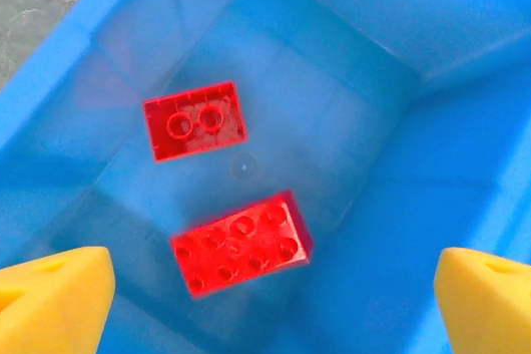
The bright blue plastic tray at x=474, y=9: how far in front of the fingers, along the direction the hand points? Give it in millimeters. 107
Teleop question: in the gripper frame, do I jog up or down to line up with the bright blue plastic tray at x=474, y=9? up
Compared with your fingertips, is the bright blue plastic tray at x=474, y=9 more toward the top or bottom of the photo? top
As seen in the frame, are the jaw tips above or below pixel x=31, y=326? above
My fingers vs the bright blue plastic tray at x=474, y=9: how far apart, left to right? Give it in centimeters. right 8.7
